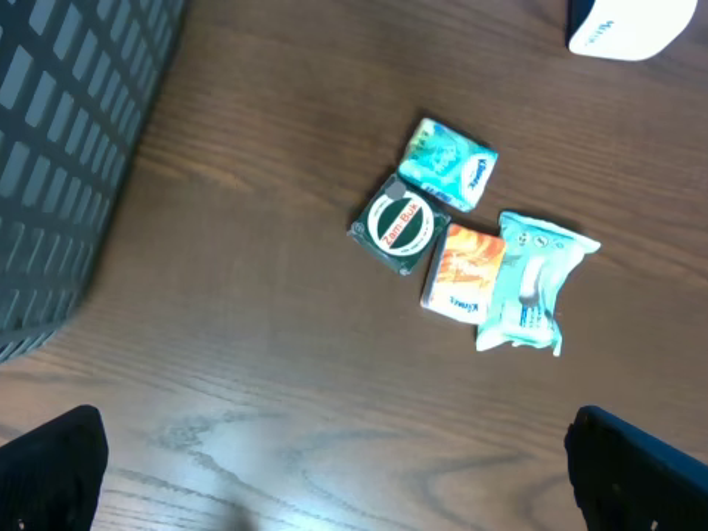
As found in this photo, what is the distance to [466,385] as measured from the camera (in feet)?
1.401

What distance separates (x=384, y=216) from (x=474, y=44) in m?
0.194

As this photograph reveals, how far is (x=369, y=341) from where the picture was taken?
1.377 feet

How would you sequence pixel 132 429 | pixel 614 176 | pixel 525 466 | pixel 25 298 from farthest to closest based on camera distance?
pixel 614 176, pixel 525 466, pixel 132 429, pixel 25 298

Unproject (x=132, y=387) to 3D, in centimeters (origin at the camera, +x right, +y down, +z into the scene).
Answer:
(-18.6, 10.2, 39.2)

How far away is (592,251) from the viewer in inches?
16.69

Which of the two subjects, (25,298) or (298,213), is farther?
(298,213)

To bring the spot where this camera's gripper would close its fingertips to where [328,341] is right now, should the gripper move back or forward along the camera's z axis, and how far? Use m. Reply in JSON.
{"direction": "forward", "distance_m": 0.320}

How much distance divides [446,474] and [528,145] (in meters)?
0.306

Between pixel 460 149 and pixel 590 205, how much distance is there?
0.473 ft

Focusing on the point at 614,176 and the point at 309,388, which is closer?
the point at 309,388

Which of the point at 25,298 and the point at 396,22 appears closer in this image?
the point at 25,298

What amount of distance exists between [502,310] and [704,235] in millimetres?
225

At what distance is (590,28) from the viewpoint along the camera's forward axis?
17.00 inches

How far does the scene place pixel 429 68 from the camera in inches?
17.57

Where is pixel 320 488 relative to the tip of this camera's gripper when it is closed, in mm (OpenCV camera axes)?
(-23, 156, 310)

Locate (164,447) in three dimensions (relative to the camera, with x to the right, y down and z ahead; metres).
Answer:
(-0.159, 0.152, 0.392)

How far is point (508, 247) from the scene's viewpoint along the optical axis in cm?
41.3

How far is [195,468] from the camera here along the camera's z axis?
393mm

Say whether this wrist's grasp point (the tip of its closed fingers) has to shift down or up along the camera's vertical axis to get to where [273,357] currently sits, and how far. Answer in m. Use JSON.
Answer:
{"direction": "down", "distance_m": 0.045}

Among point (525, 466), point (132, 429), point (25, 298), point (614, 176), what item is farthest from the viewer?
point (614, 176)

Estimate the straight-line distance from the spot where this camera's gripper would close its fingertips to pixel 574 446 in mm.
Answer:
49

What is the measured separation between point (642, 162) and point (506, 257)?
0.587ft

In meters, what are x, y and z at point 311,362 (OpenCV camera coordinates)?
(-0.037, 0.083, 0.412)

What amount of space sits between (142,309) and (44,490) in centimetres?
34.8

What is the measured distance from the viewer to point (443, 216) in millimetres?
413

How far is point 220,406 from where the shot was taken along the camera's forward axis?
1.312 ft
